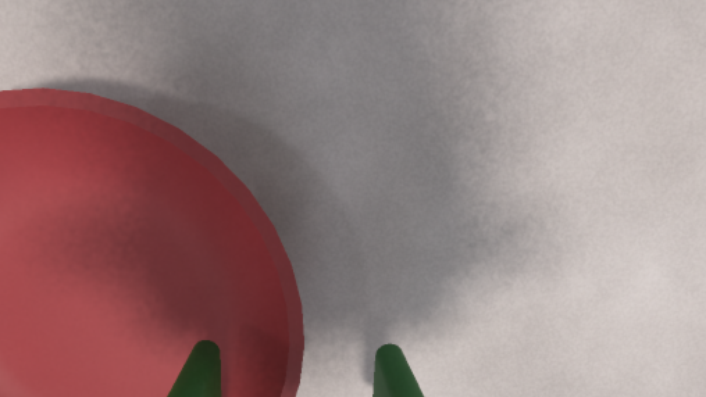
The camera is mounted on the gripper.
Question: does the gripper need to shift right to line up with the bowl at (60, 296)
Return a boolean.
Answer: False

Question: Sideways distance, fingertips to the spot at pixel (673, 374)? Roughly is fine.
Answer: 9 cm to the right.

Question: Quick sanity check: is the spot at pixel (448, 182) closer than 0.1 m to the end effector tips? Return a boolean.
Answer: True

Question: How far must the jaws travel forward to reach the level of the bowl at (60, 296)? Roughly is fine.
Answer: 1 cm.

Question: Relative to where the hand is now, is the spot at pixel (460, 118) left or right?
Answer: Right.

